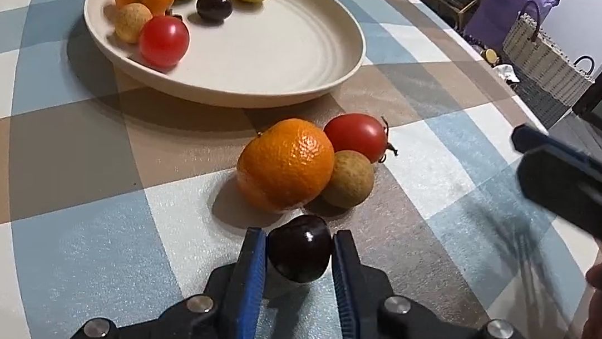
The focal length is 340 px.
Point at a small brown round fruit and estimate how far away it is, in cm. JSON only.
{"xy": [349, 186], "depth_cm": 15.3}
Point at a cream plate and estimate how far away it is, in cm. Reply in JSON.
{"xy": [290, 48], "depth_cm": 24.3}
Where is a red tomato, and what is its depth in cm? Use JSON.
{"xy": [163, 41], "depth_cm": 17.2}
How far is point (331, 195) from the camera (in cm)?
15.5
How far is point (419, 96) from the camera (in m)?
0.266
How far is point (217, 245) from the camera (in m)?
0.135
